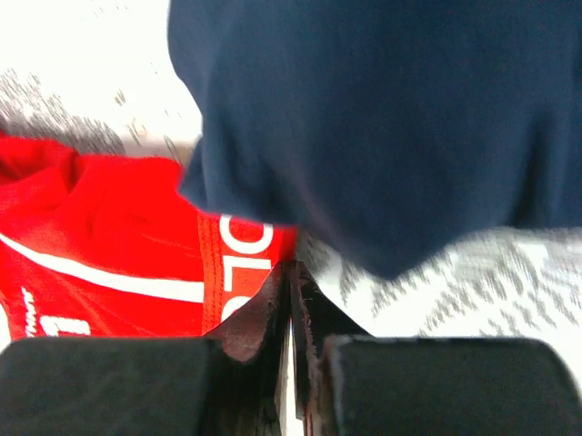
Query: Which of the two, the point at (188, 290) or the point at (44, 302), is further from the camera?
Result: point at (44, 302)
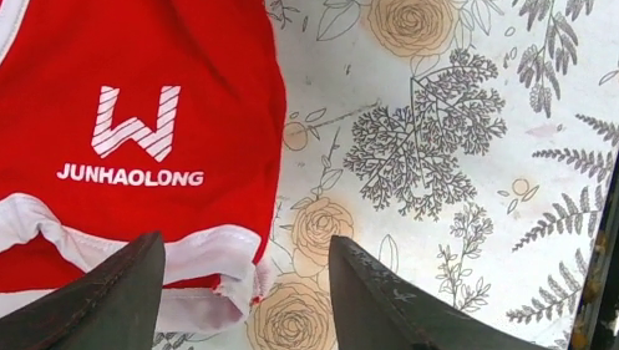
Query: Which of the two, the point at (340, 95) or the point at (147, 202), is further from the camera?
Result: point at (340, 95)
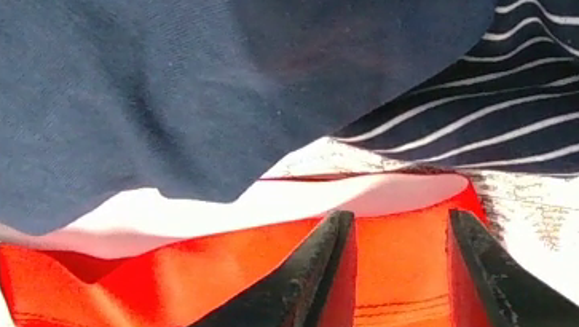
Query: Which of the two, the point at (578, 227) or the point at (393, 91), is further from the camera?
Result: point at (578, 227)
